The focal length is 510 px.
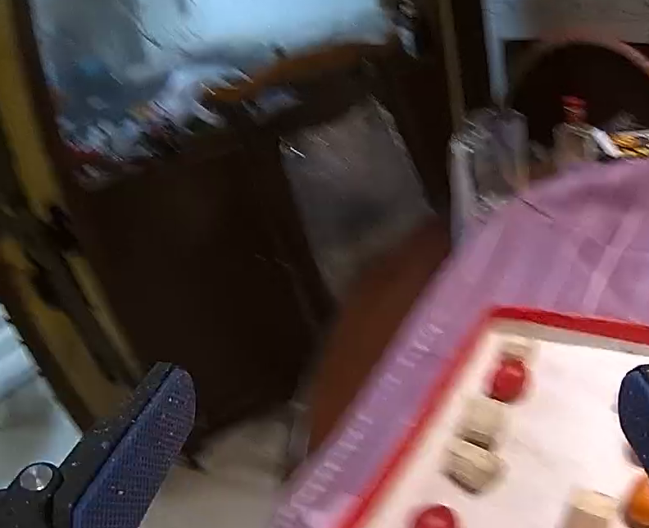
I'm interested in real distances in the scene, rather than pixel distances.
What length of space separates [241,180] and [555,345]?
0.921 meters

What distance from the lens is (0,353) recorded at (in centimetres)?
198.8

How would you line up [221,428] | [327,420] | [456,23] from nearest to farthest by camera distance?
[327,420] < [221,428] < [456,23]

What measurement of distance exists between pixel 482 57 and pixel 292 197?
1.307 meters

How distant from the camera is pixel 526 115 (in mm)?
1858

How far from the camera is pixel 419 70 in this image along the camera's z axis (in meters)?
1.549

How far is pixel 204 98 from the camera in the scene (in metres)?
0.658

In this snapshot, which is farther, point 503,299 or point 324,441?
point 503,299

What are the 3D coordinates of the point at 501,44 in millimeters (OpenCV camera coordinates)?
(706, -898, 1830)

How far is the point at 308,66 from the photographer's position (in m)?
0.757

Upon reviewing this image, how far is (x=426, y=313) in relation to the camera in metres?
0.476

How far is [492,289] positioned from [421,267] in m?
0.162

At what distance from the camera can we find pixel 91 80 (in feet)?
3.834

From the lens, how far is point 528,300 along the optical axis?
1.460 feet

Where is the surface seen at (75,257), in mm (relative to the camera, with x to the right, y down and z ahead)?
(-600, -5, 1106)

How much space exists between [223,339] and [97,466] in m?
1.291

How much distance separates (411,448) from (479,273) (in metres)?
0.207

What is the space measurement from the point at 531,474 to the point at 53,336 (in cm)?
117.2

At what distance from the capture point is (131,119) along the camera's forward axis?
49.35 inches

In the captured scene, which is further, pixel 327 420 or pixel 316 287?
pixel 316 287

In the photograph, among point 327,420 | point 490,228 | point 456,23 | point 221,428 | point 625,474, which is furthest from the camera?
point 456,23

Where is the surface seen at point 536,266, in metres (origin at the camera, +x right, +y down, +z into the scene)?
(0.205, 0.005, 0.460)
